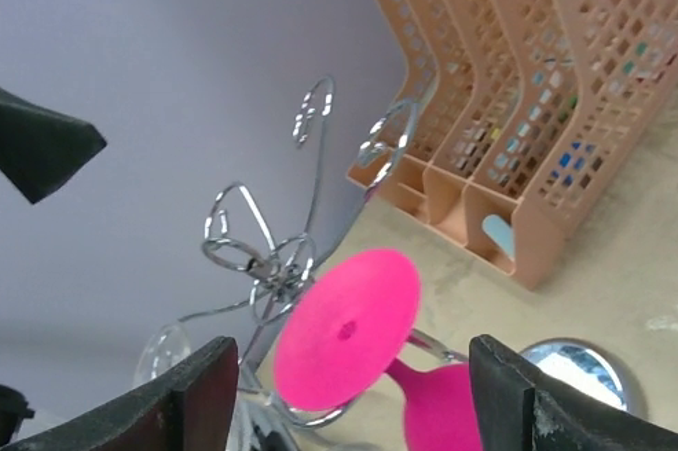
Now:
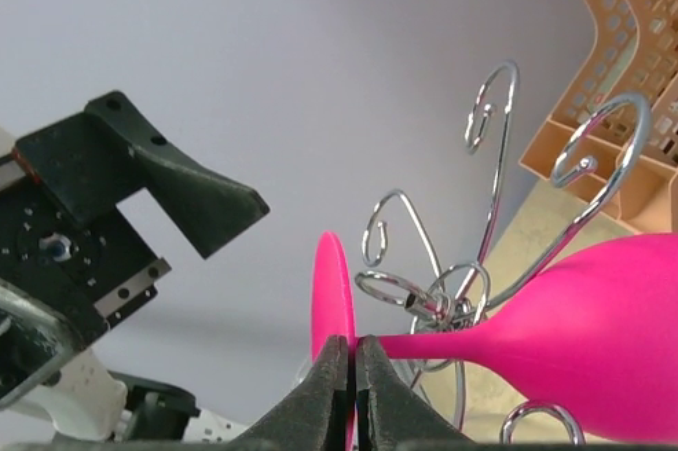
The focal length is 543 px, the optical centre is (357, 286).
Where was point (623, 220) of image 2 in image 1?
[431, 225]
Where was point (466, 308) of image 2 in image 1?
[296, 271]
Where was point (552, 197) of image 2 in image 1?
[376, 208]
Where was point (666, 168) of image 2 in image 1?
[459, 180]
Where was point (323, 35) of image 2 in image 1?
[161, 46]
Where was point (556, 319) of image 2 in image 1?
[361, 260]
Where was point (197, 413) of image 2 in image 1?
[30, 414]
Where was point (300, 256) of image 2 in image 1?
[137, 263]
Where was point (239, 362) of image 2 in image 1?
[70, 376]
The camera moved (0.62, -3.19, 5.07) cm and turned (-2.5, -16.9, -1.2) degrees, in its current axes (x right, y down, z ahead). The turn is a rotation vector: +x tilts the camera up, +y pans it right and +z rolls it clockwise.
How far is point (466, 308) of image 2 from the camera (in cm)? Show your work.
Same point in image 1: (296, 271)
Lens distortion: small
Corrected for the turn = (296, 271) rotated by (2.5, 16.9, 1.2) degrees = (458, 247)
Parallax in y = 247 - 308 = -61 px
Pixels from centre = 247 - 286 = -39 px
Depth = (focal length * move down - pixels from centre * move ahead) / parallax = (543 * (-3.19) - (-39) * 5.07) / (-61) = (-1732.17 - (-197.73)) / (-61) = -1534.44 / (-61) = 25.2 cm
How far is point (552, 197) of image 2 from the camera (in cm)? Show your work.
Same point in image 1: (376, 208)
Lens distortion: small
Corrected for the turn = (376, 208) rotated by (2.5, 16.9, 1.2) degrees = (546, 181)
Parallax in y = 181 - 197 = -16 px
Pixels from centre = 181 - 286 = -105 px
Depth = (focal length * move down - pixels from centre * move ahead) / parallax = (543 * (-3.19) - (-105) * 5.07) / (-16) = (-1732.17 - (-532.35)) / (-16) = -1199.82 / (-16) = 75.0 cm
